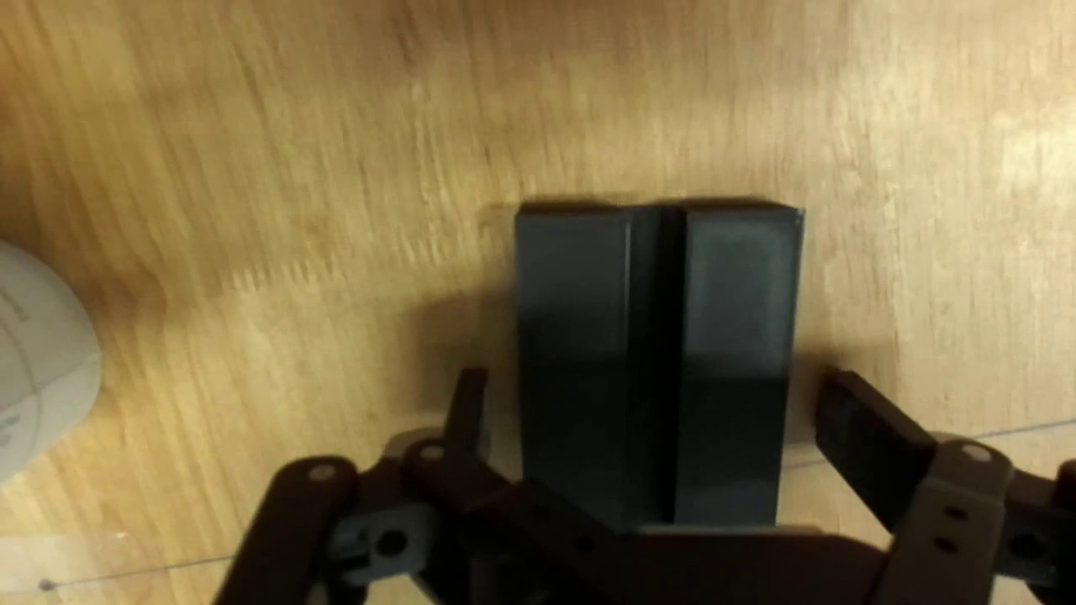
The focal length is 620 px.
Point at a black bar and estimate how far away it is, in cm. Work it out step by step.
Location: (745, 238)
Edge pixels: (683, 362), (789, 366)
Apparent span = √((789 - 683)² + (366 - 362)²) = 106 px
Real span ≈ 2.4 cm
Distance = focal length · real span / apparent span = 620 · 2.4 / 106 = 14.0 cm
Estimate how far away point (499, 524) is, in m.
0.089
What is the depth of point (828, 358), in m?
0.158
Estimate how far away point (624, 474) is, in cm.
15.4
